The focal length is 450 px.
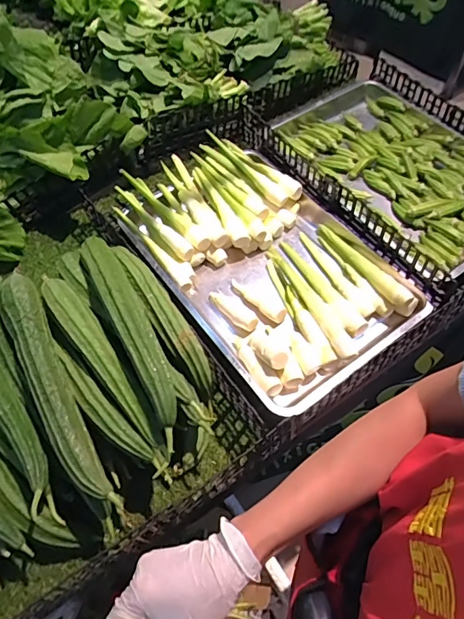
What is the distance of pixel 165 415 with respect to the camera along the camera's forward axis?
1.970 feet

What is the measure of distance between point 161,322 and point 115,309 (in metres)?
0.094

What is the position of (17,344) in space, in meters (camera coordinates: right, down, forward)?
(-0.309, 0.050, 0.644)

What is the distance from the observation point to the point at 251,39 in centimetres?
100.6

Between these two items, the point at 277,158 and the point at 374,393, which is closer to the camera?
the point at 374,393

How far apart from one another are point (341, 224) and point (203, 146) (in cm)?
36.1

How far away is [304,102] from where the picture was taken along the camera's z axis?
3.621 feet

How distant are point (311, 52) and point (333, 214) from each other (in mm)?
429

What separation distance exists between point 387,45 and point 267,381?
5.005 ft

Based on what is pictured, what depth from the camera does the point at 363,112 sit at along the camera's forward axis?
1.078m

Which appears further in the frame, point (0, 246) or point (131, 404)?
point (0, 246)

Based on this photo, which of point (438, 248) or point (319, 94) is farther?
point (319, 94)

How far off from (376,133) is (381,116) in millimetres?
51

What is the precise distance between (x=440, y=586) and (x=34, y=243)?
932 mm

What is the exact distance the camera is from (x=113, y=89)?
966mm

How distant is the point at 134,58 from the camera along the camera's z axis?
94.4cm

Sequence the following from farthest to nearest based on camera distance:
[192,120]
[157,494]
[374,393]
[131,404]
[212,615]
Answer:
[192,120] → [374,393] → [157,494] → [131,404] → [212,615]

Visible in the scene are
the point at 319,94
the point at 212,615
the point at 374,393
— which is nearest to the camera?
the point at 212,615

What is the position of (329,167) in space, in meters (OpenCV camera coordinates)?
(0.224, -0.325, 1.029)

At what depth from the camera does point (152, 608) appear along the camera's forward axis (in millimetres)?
353

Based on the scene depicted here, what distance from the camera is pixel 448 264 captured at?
89.2cm

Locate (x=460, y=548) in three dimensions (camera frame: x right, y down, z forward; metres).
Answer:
(0.138, 0.145, 0.271)

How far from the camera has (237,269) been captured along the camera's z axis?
93.6 cm
